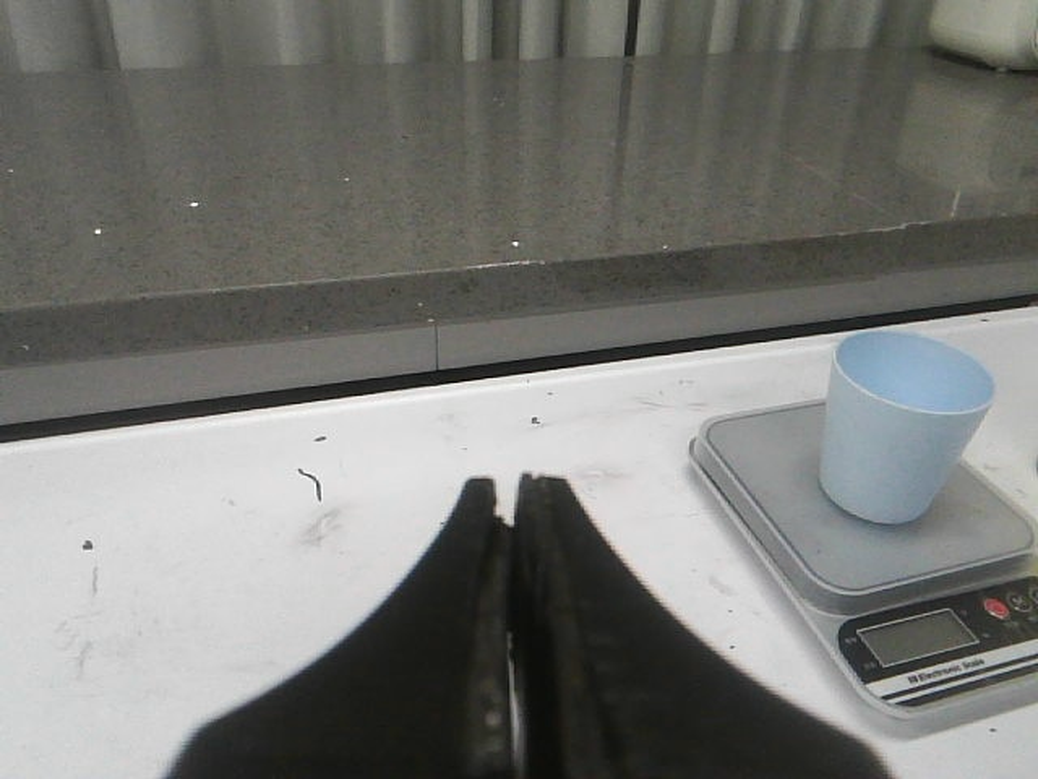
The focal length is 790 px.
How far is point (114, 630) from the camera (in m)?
0.399
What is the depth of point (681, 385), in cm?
59.6
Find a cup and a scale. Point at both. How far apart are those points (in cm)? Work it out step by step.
Cup: pixel (887, 463), depth ≈ 39.4 cm
Scale: pixel (920, 607), depth ≈ 39.6 cm
Gap across the image ≈ 7.3 cm
Depth gap = 39.6 − 39.4 = 0.2 cm
Distance = √(gap across the image² + depth gap²) = √(7.3² + 0.2²) = 7.3 cm
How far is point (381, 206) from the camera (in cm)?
63.2
